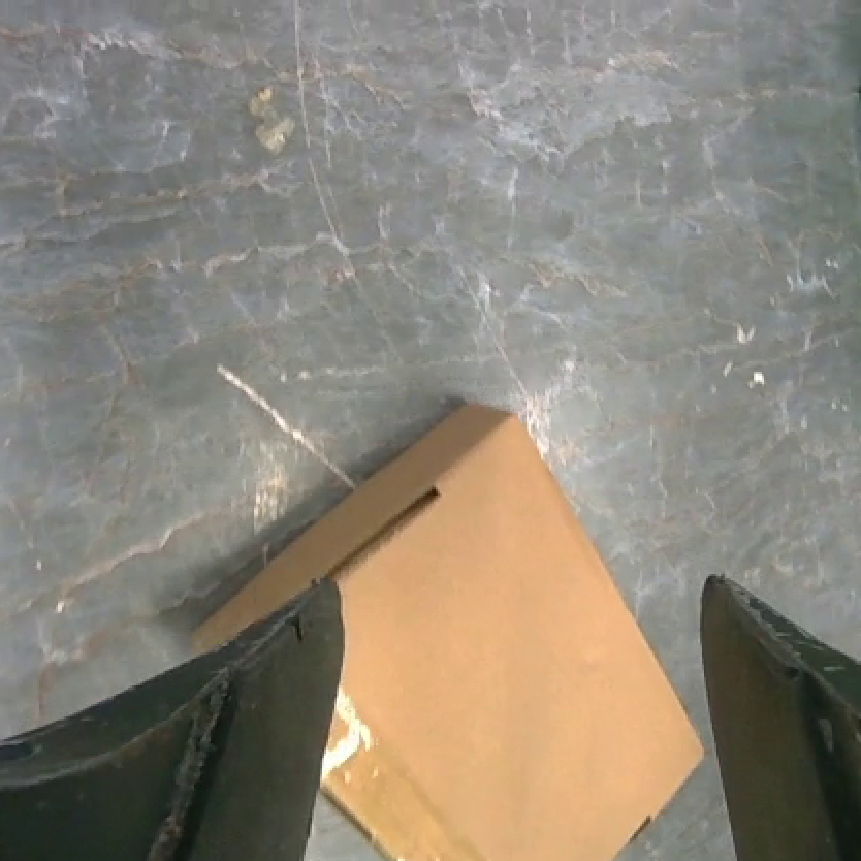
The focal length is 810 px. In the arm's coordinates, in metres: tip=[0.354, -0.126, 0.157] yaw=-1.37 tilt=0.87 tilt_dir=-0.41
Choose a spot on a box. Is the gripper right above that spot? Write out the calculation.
Box: pixel (511, 734)
Going straight down, the gripper lands at: (271, 485)
Error right in the image ≈ 0.075 m
Error up in the image ≈ -0.099 m
Image right, in the arm's axes = (cos(yaw), sin(yaw)) = (cos(-1.37), sin(-1.37)) = (0.199, -0.980)
Image up, in the arm's axes = (-sin(yaw), cos(yaw)) = (0.980, 0.199)
Move = error right * image right + error up * image up = 0.075 * (0.199, -0.980) + (-0.099) * (0.980, 0.199) = (-0.082, -0.093) m
New position = tip + move = (0.354, -0.126) + (-0.082, -0.093) = (0.272, -0.219) m
Length of the move = sqrt((-0.082)^2 + (-0.093)^2) = 0.124 m
Lined up (within 0.02 m)? 0.124 >= 0.02, so no
